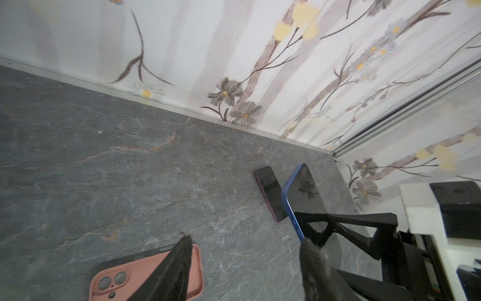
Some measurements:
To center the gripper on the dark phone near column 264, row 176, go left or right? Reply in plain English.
Measured against the claw, the dark phone near column 264, row 176 lies right.
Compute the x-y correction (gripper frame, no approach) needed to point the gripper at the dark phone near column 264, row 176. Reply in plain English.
The sideways and vertical offset from the gripper's axis to the dark phone near column 264, row 176 is 6.0 cm to the right and 20.1 cm down.
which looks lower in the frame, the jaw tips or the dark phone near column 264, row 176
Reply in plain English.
The jaw tips are lower in the frame.
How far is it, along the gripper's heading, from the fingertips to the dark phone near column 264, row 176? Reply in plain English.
The approach-axis offset between the TCP and the dark phone near column 264, row 176 is 34.5 cm.
